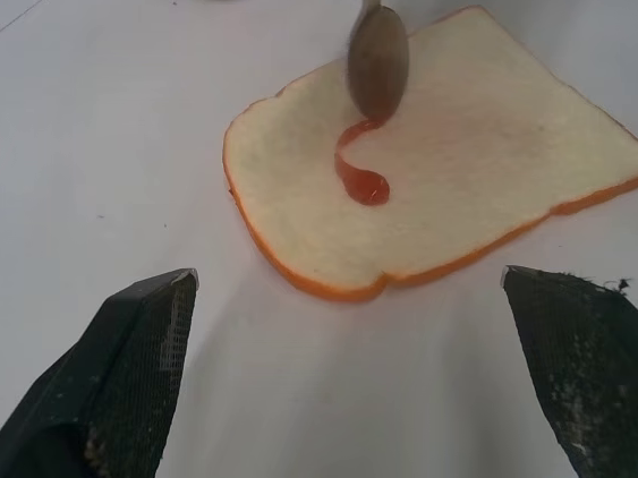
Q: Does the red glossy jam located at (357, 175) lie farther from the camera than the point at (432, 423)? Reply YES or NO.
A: YES
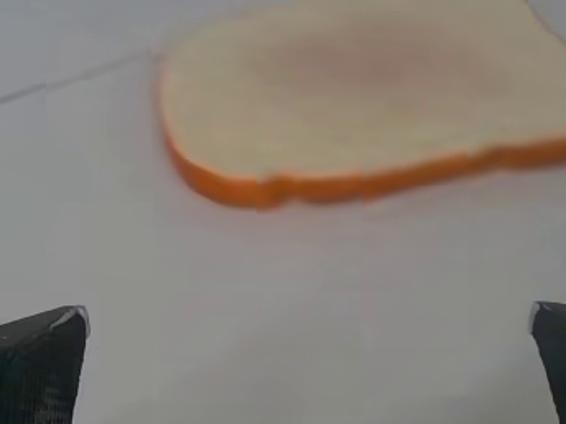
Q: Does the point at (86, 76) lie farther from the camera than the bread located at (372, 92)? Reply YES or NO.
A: YES
